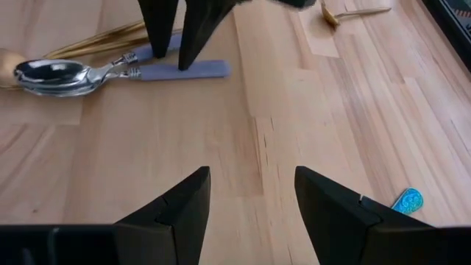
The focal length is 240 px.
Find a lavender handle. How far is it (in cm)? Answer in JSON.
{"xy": [204, 69], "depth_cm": 22.8}
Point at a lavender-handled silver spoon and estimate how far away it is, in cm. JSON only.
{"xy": [48, 77], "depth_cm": 16.9}
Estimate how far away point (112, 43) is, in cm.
21.6
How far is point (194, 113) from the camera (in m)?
0.207
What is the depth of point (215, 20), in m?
0.178
